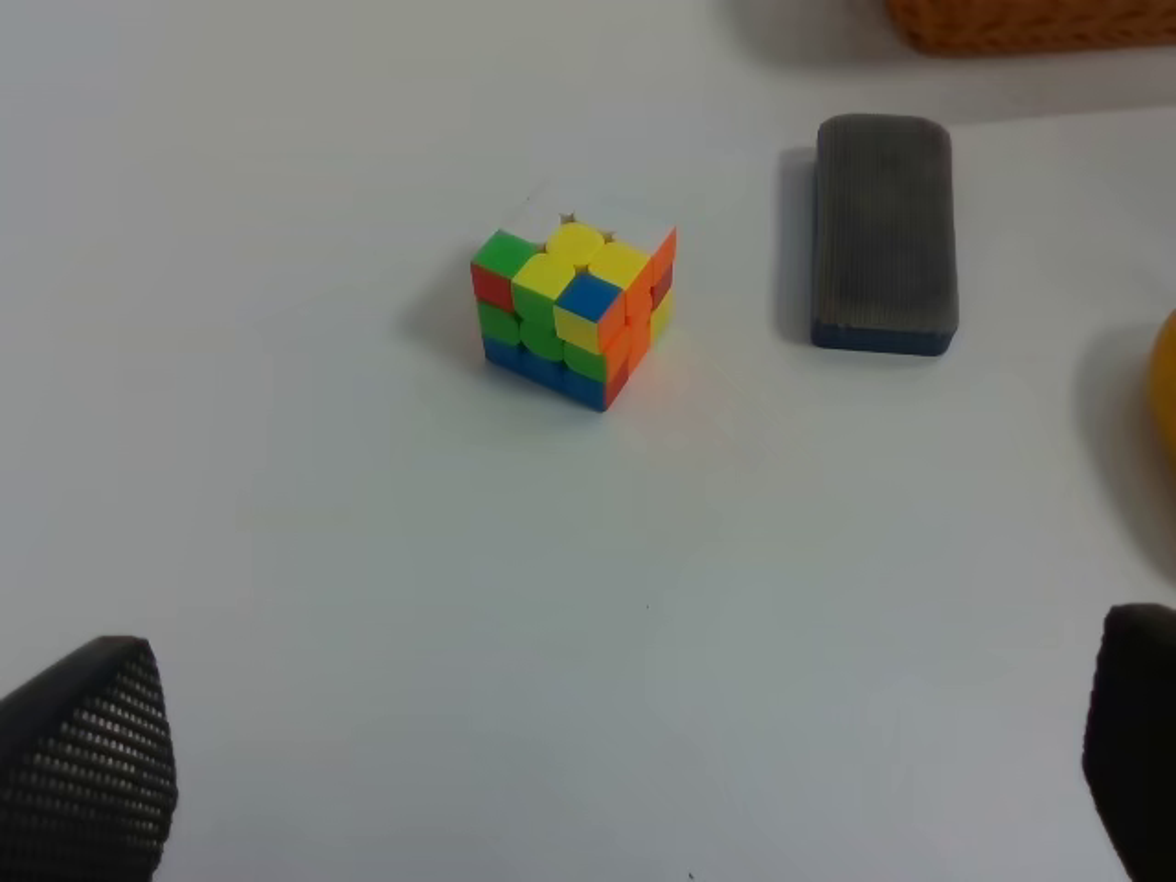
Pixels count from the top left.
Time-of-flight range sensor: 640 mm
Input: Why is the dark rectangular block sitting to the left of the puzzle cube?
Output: It isn't; the dark block is to the right of the puzzle cube.
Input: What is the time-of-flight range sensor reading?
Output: 640 mm
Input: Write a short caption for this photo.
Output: Puzzle cube and dark block on a pale surface
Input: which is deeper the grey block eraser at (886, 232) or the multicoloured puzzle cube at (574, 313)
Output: The grey block eraser.
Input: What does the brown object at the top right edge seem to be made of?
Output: Wicker, or plastic made to look woven
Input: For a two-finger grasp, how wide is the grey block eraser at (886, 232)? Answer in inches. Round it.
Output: 2 in.
